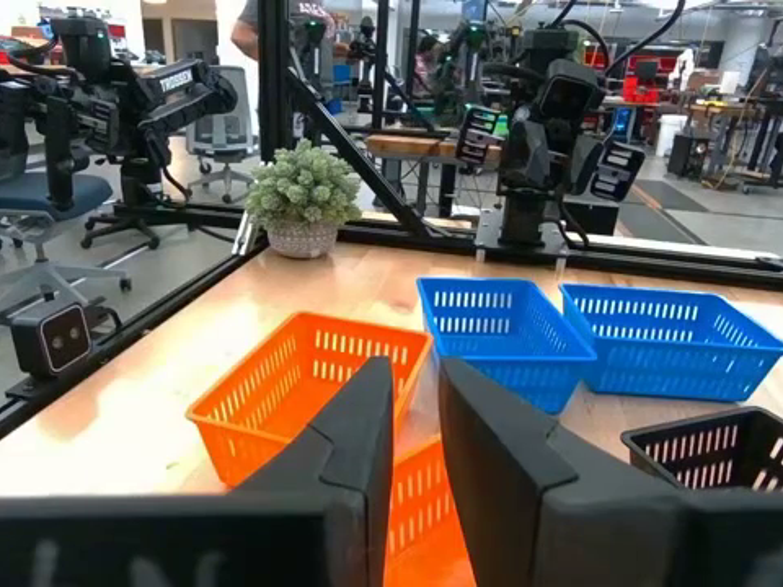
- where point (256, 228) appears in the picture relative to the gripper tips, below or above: above
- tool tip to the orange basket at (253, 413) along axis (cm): 19
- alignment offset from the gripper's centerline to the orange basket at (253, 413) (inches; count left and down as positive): (+3, +5)
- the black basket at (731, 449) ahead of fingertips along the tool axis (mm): 155
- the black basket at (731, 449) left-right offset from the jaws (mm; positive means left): -199
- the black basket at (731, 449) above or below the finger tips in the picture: below
